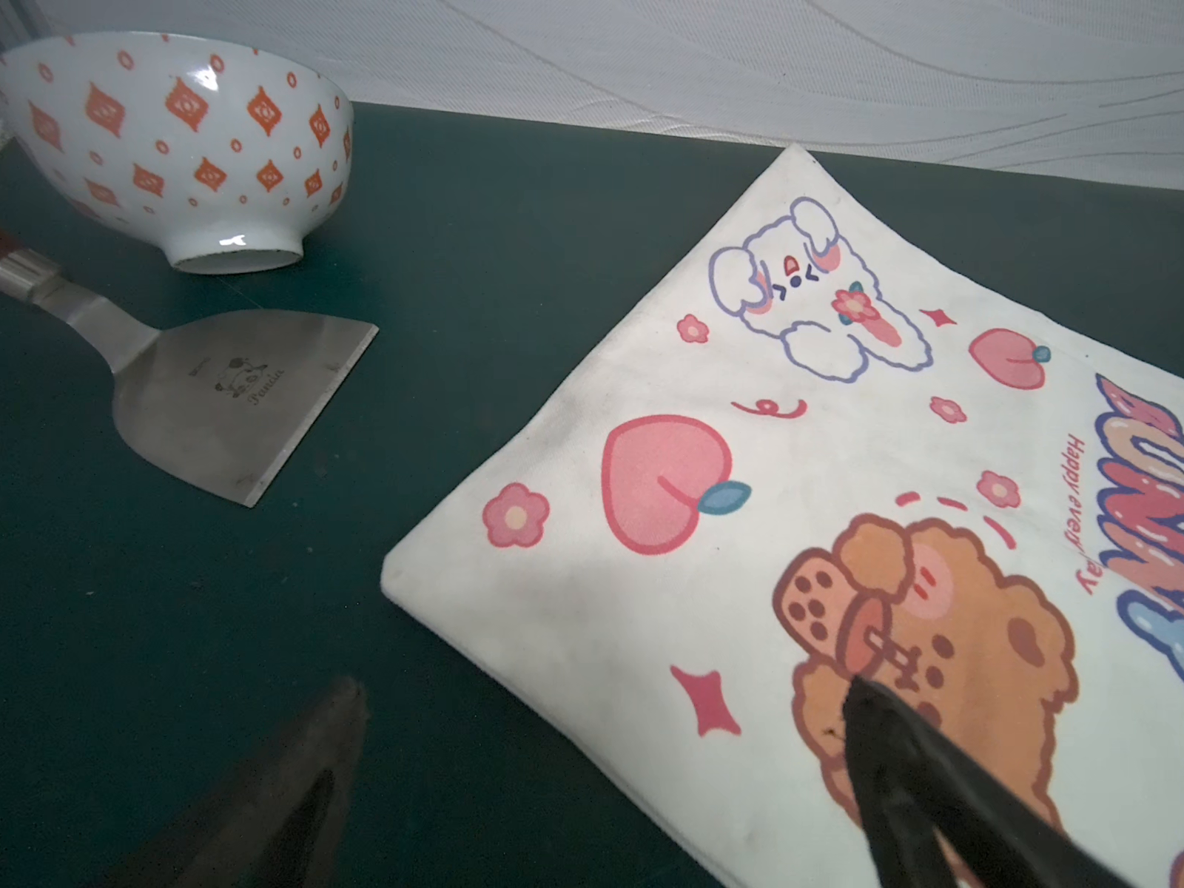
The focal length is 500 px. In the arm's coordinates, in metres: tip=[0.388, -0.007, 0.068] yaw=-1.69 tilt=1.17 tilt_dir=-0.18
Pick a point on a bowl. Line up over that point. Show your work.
Bowl: at (190, 137)
Spot straight below the gripper: (578, 759)
Gap right in the image ≈ -0.145 m
Gap up in the image ≈ 0.161 m
Image right, in the arm's axes = (cos(yaw), sin(yaw)) = (cos(-1.69), sin(-1.69)) = (-0.119, -0.993)
Image up, in the arm's axes = (-sin(yaw), cos(yaw)) = (0.993, -0.119)
Move = gap right × image right + gap up × image up = -0.145 × (-0.119, -0.993) + 0.161 × (0.993, -0.119) = (0.177, 0.125) m
Goal = tip + move = (0.388, -0.007) + (0.177, 0.125) = (0.565, 0.118) m
Length of the move = √(0.177² + 0.125²) = 0.217 m
Lined up before moving (within 0.02 m)? 0.217 ≥ 0.02, so no
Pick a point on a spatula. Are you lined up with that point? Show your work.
Spatula: at (224, 386)
Spot straight below the gripper: (578, 759)
Gap right in the image ≈ -0.139 m
Gap up in the image ≈ 0.113 m
Image right, in the arm's axes = (cos(yaw), sin(yaw)) = (cos(-1.69), sin(-1.69)) = (-0.119, -0.993)
Image up, in the arm's axes = (-sin(yaw), cos(yaw)) = (0.993, -0.119)
Move = gap right × image right + gap up × image up = -0.139 × (-0.119, -0.993) + 0.113 × (0.993, -0.119) = (0.129, 0.125) m
Goal = tip + move = (0.388, -0.007) + (0.129, 0.125) = (0.517, 0.118) m
Length of the move = √(0.129² + 0.125²) = 0.180 m
Lined up (within 0.02 m)? 0.180 ≥ 0.02, so no
